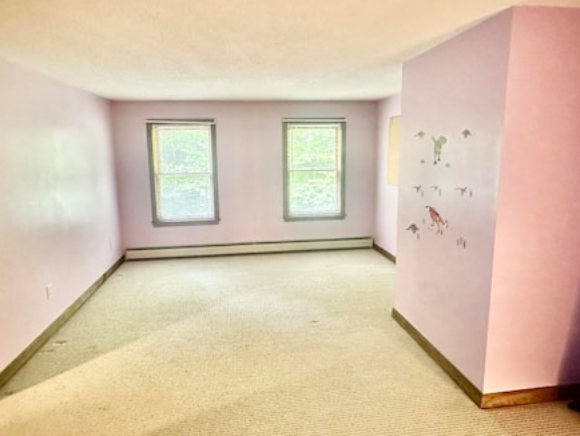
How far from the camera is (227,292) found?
12.5 feet

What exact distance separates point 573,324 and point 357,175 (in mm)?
3410

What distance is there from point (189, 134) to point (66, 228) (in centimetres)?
214

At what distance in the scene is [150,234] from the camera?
4.90m

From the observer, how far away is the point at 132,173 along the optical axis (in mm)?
4711

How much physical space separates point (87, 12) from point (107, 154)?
3.08 metres

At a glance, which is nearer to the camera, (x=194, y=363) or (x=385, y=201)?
(x=194, y=363)

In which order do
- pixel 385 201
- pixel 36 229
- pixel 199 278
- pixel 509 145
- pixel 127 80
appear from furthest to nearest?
pixel 385 201 > pixel 199 278 > pixel 127 80 > pixel 36 229 > pixel 509 145

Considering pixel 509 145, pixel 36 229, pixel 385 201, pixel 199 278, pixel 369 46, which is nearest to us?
pixel 509 145

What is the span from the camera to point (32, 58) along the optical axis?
7.75 ft

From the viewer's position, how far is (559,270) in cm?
207

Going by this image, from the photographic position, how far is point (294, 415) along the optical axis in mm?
2067

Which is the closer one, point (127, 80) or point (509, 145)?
point (509, 145)

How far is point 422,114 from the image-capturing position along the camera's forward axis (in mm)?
2611

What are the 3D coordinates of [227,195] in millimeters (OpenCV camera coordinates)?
(-898, -327, 4973)

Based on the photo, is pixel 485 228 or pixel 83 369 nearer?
pixel 485 228

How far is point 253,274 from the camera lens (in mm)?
4354

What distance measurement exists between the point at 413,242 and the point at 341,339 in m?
0.97

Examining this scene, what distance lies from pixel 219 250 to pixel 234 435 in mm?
3339

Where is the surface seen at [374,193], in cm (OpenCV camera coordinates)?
(127, -39, 534)

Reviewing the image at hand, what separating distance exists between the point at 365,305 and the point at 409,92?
2000 mm

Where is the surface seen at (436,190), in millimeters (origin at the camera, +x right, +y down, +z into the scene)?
(1019, -199, 2494)

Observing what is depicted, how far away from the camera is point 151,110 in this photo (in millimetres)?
4568
